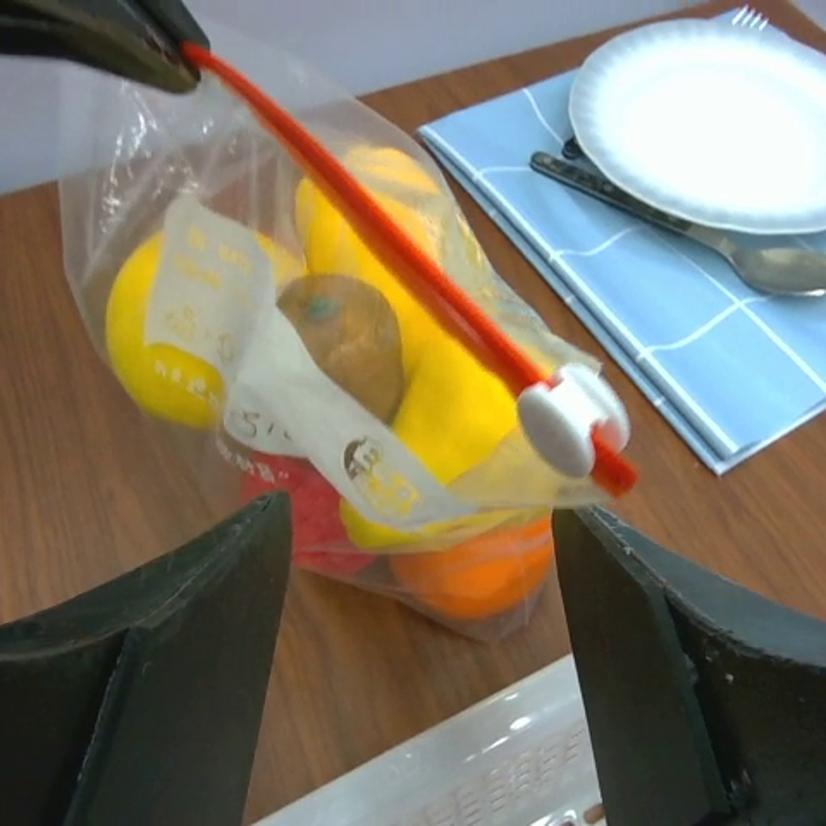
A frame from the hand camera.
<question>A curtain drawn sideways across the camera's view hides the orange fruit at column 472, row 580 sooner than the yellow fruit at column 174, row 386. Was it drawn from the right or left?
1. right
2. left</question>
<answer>1</answer>
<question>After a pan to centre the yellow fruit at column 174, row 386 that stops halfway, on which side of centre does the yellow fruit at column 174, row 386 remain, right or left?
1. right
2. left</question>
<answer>2</answer>
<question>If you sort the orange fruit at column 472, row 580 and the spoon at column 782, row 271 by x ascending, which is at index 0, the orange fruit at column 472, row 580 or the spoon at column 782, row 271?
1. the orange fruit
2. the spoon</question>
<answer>1</answer>
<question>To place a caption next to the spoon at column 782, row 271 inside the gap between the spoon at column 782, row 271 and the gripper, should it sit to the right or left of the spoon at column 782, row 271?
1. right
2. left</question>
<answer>2</answer>
